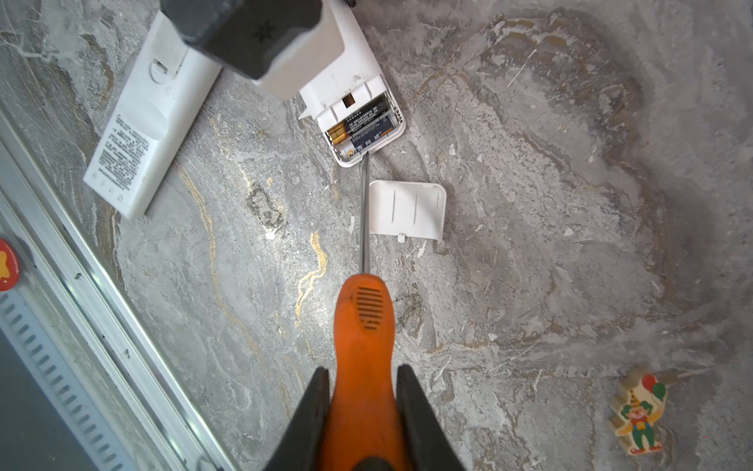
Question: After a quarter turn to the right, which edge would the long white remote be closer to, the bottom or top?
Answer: Top.

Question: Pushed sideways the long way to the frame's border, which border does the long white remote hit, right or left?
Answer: Right.

